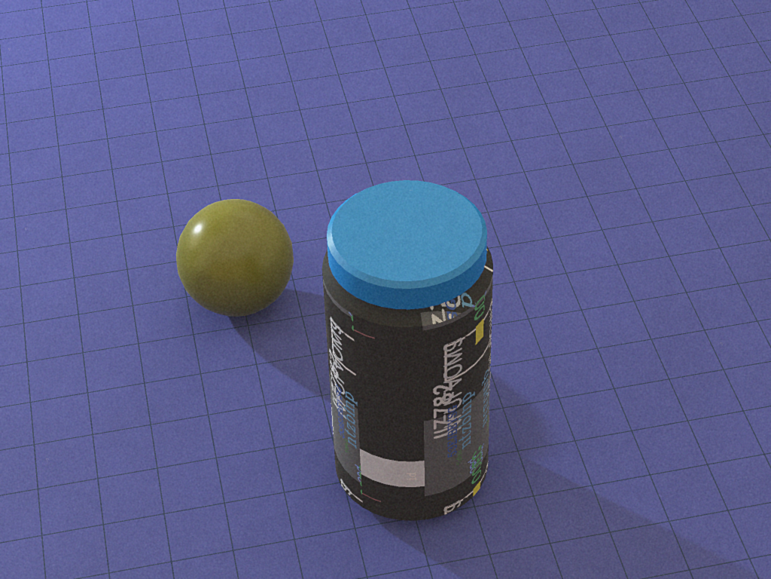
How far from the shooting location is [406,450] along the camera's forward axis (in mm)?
728

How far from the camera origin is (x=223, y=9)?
1.049m

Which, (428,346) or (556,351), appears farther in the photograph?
(556,351)

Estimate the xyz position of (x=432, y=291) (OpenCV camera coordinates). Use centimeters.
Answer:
(1.8, 0.1, 67.0)

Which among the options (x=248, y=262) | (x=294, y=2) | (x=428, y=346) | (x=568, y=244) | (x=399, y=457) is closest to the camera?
(x=428, y=346)

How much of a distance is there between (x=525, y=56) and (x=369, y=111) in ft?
0.334

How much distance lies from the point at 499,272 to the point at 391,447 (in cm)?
17.7

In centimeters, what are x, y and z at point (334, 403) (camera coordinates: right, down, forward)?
(-2.1, 4.8, 74.0)

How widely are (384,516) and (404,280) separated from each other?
0.139 meters

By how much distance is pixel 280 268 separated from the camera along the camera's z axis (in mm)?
835

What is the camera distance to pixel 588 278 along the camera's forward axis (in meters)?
0.875

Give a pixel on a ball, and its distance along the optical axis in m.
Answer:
[234,257], 0.822 m

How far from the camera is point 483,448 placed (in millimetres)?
757

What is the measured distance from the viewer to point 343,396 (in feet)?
2.379

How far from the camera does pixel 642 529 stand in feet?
2.497

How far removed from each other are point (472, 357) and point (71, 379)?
22.5 cm

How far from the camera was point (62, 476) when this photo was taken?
791mm

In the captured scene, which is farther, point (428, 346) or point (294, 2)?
point (294, 2)
